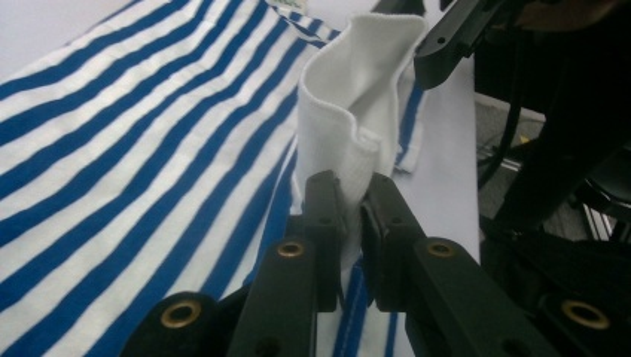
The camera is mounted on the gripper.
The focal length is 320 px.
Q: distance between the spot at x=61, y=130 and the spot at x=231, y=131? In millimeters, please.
77 mm or so.
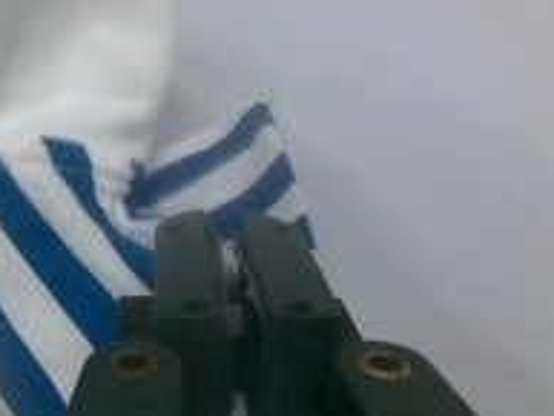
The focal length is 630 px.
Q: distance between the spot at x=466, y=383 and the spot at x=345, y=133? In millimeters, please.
75 mm or so.
